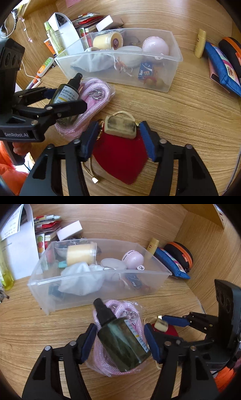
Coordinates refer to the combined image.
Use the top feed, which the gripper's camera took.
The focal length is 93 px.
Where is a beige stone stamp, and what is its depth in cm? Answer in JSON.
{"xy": [120, 127], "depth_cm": 11.2}
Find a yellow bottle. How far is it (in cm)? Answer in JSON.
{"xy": [52, 37], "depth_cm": 24.3}
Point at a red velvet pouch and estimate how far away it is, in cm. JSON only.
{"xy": [120, 157], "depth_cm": 10.4}
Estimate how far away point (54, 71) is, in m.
0.299
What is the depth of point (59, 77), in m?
0.258
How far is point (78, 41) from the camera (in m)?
0.215
